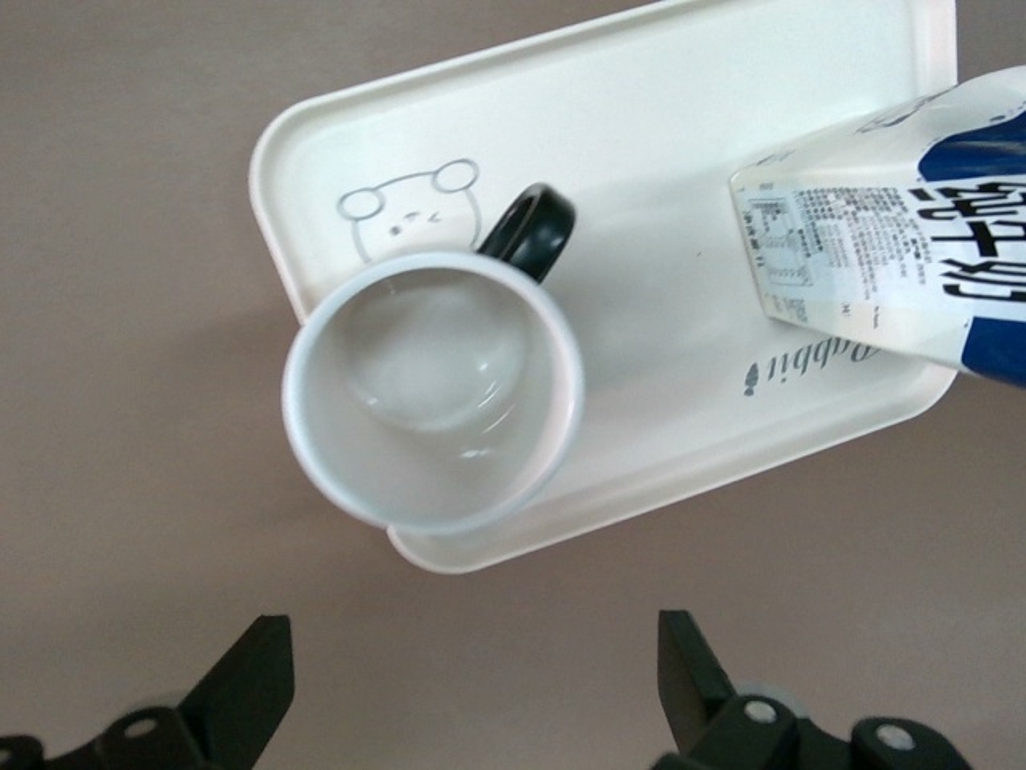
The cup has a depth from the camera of 288 mm.
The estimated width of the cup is 97 mm.
